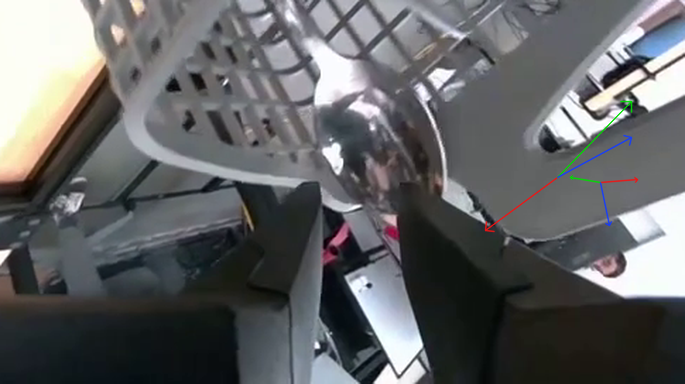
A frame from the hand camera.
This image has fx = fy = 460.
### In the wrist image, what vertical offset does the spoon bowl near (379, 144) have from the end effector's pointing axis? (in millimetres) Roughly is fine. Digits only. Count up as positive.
4

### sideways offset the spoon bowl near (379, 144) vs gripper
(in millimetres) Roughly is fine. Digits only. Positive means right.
10

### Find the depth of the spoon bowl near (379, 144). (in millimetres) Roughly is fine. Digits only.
133

